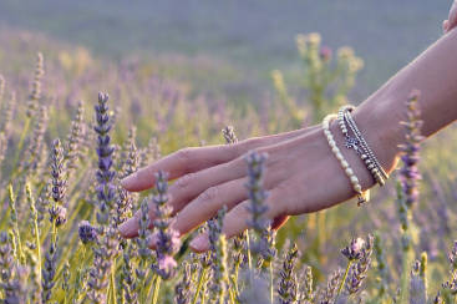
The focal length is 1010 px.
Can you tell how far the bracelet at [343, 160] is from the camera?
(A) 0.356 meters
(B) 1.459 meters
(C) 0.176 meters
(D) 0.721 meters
(D) 0.721 meters

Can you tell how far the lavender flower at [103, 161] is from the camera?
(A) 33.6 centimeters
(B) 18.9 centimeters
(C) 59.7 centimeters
(C) 59.7 centimeters

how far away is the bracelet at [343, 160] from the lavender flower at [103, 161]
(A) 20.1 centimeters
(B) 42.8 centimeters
(A) 20.1 centimeters

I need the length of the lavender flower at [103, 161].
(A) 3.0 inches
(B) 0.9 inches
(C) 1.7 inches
(A) 3.0 inches

